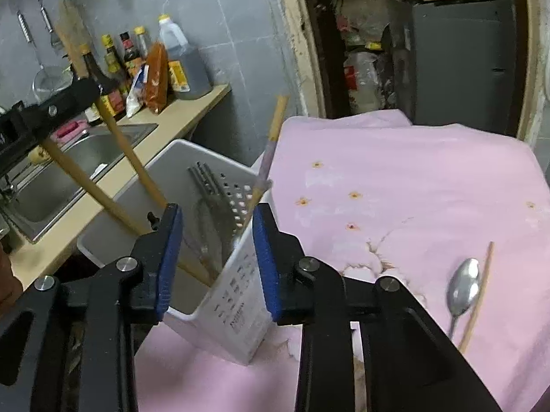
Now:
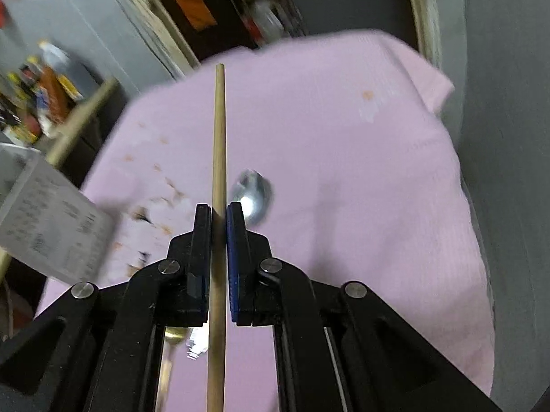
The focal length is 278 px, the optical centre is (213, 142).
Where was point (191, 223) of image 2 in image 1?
hidden
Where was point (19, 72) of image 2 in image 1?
[115, 38]
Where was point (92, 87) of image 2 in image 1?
[203, 84]
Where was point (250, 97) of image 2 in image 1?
[443, 175]
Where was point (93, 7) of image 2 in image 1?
[237, 1]
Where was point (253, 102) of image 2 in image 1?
[447, 182]
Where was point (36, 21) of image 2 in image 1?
out of view
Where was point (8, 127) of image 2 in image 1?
hidden
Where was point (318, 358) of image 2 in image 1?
on the gripper
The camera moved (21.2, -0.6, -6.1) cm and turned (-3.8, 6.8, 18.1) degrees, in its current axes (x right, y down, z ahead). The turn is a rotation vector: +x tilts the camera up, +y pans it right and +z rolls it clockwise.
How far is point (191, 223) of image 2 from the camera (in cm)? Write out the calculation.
In image 1: hidden, so can't triangulate
Estimated depth ≈ 26.5 cm
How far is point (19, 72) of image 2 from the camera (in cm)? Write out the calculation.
In image 1: (115, 38)
Lens distortion: too large to triangulate
Estimated depth ≈ 88.7 cm
